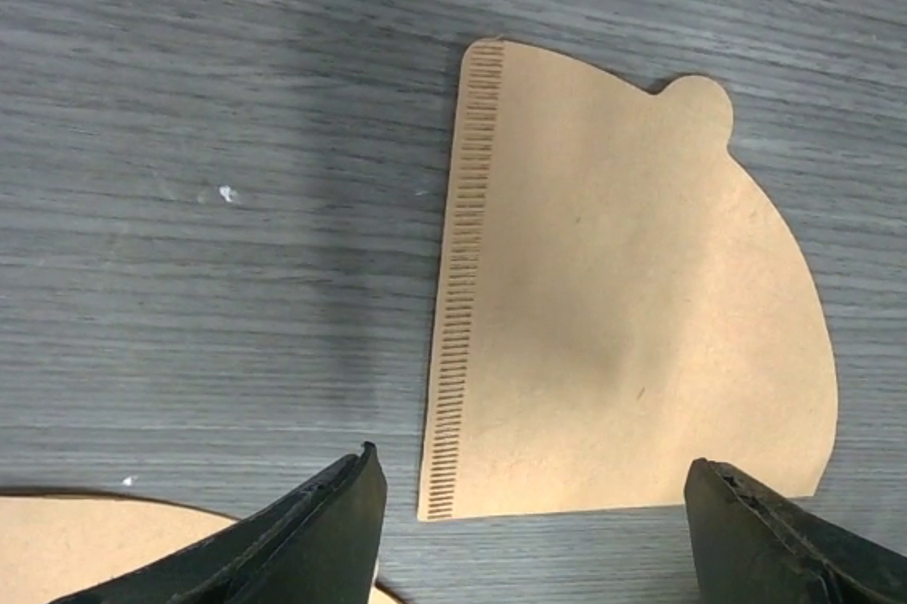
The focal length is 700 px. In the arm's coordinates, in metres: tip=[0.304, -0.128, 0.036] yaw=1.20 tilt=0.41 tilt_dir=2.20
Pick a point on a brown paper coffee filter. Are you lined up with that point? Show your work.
Brown paper coffee filter: pixel (635, 350)
Where the gripper would land: (514, 408)
Gap right in the picture: about 0.030 m
Gap up in the picture: about 0.013 m
Picture right, in the arm's axes = (cos(yaw), sin(yaw)) = (cos(1.20), sin(1.20)) = (0.362, 0.932)
Picture up, in the arm's axes = (-sin(yaw), cos(yaw)) = (-0.932, 0.362)
Move = gap right * picture right + gap up * picture up = 0.030 * (0.362, 0.932) + 0.013 * (-0.932, 0.362) = (-0.001, 0.033) m
Goal = tip + move = (0.304, -0.128) + (-0.001, 0.033) = (0.303, -0.095) m
Distance to move = sqrt((-0.001)^2 + 0.033^2) = 0.033 m
Lined up (within 0.02 m)? 0.033 >= 0.02, so no
